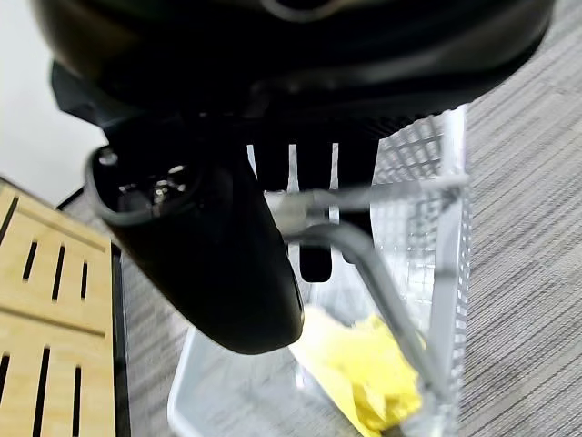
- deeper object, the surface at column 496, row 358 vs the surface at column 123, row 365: The surface at column 123, row 365
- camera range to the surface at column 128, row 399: 34.4 in
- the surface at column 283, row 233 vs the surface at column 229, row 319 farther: The surface at column 283, row 233
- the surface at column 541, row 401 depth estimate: 18.2 in
